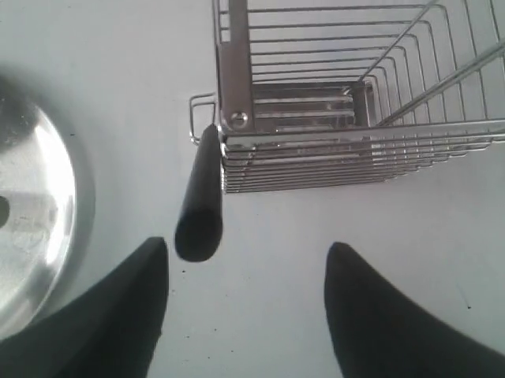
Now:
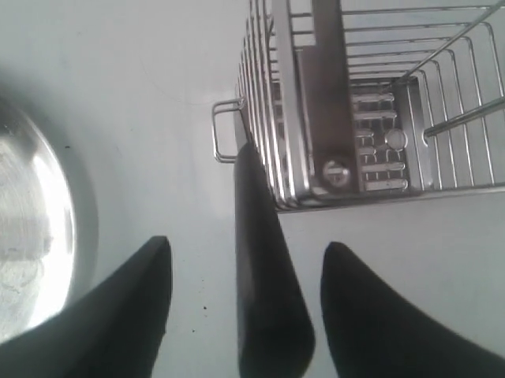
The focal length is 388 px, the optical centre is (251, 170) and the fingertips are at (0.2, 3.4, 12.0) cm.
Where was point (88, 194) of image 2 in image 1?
[88, 174]
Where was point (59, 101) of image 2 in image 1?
[66, 96]
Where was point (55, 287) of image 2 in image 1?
[57, 249]
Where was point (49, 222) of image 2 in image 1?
[54, 195]
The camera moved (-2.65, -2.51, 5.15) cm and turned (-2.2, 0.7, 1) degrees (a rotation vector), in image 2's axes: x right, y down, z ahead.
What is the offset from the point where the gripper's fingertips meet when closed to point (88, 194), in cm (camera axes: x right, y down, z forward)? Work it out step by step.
Same point in image 1: (88, 174)
Lens distortion: small
Corrected for the turn = (88, 174) rotated by (2.2, -0.7, -1) degrees = (82, 162)
Parallax in y = 162 - 194 = -32 px
Pixels from centre = 162 - 170 = -8 px
Depth = (focal length · move down - pixels from centre · move ahead) / parallax = (388 · (-2.51) - (-8) · 5.15) / (-32) = (-973.88 - (-41.2)) / (-32) = -932.68 / (-32) = 29.1 cm
Right of the camera = (x - centre x) · depth / focal length = (88 - 251) · 29.1 / 388 = -12.2 cm
Down from the camera = (y - centre y) · depth / focal length = (194 - 170) · 29.1 / 388 = 1.8 cm
Offset = (right, down, depth) - fingertips = (-12.2, 1.8, 29.1) - (0.2, 3.4, 12.0) = (-12.4, -1.6, 17.1) cm
Between the fingers? no
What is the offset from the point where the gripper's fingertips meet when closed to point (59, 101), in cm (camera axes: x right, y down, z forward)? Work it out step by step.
Same point in image 1: (66, 96)
Lens distortion: small
Corrected for the turn = (66, 96) rotated by (2.2, -0.7, -1) degrees = (57, 83)
Parallax in y = 83 - 101 = -18 px
Pixels from centre = 83 - 170 = -87 px
Depth = (focal length · move down - pixels from centre · move ahead) / parallax = (388 · (-2.51) - (-87) · 5.15) / (-18) = (-973.88 - (-448.05)) / (-18) = -525.83 / (-18) = 29.2 cm
Right of the camera = (x - centre x) · depth / focal length = (59 - 251) · 29.2 / 388 = -14.4 cm
Down from the camera = (y - centre y) · depth / focal length = (101 - 170) · 29.2 / 388 = -5.2 cm
Offset = (right, down, depth) - fingertips = (-14.4, -5.2, 29.2) - (0.2, 3.4, 12.0) = (-14.6, -8.6, 17.2) cm
Between the fingers? no
